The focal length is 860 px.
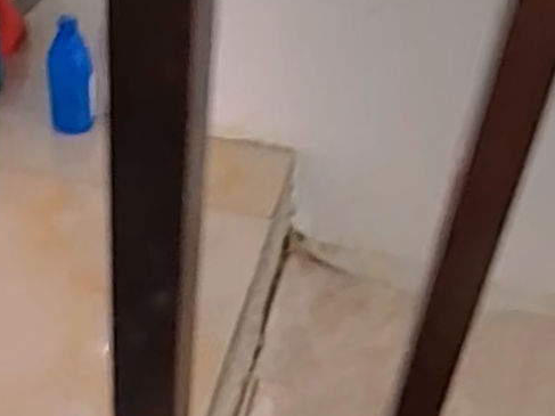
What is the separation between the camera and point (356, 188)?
1377mm

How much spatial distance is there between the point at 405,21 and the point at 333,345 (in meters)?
0.493

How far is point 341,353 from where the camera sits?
4.300ft

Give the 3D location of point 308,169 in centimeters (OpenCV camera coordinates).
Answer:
(4.8, -6.1, 136.0)

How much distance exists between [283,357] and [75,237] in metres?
0.365

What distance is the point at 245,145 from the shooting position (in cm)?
133.0

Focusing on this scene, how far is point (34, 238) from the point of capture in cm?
113.4

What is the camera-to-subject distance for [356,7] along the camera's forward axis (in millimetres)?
1141

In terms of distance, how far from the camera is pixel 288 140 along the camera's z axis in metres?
1.335

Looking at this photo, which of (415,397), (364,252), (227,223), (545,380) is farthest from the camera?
(364,252)

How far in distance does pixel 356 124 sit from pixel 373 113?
31 millimetres

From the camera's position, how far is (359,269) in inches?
54.49

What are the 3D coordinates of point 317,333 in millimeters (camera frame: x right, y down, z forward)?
(62, 195, 1338)

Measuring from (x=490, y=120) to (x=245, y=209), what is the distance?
33.56 inches

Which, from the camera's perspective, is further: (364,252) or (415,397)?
(364,252)

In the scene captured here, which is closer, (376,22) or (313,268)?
(376,22)

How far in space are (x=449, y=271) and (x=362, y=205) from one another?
0.972 metres

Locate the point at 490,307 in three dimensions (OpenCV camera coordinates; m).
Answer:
(0.312, 0.146, 1.280)

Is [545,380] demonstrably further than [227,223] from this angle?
Yes

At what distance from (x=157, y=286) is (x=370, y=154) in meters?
0.936

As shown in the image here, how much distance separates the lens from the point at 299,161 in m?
1.351

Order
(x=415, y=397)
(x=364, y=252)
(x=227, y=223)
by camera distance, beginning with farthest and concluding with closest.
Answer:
(x=364, y=252) → (x=227, y=223) → (x=415, y=397)

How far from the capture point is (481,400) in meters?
1.241
